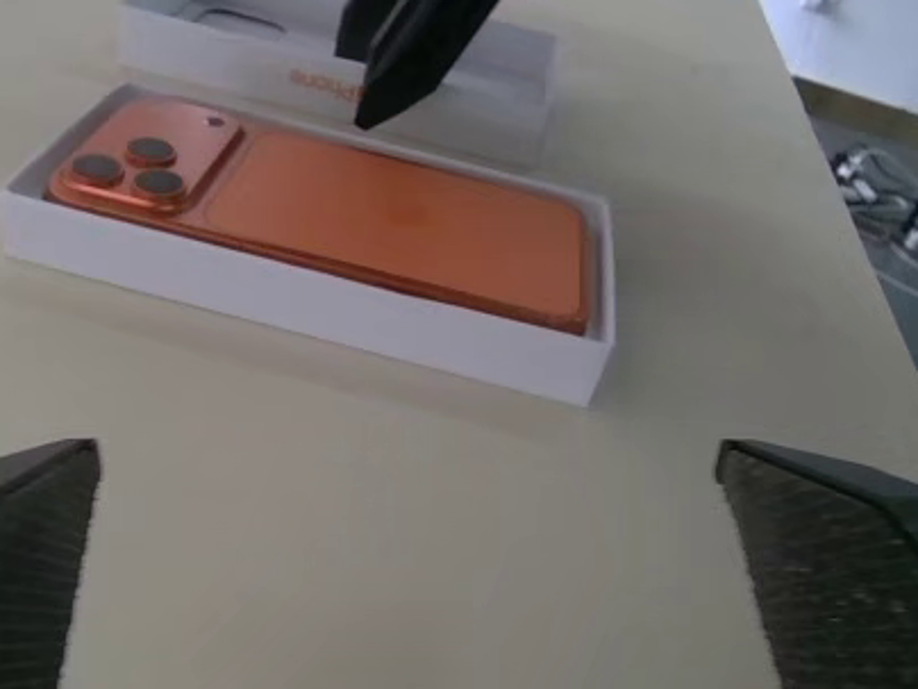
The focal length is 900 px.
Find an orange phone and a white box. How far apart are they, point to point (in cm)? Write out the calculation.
Orange phone: at (173, 164), depth ≈ 27.2 cm
White box: at (207, 39), depth ≈ 36.7 cm
Offset in the image plane ≈ 7.5 cm
Depth offset = 36.7 - 27.2 = 9.5 cm
Total distance = √(offset in the image plane² + depth offset²) = √(7.5² + 9.5²) = 12.1 cm
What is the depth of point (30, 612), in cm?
8.0
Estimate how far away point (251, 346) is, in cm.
24.8
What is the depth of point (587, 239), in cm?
28.7
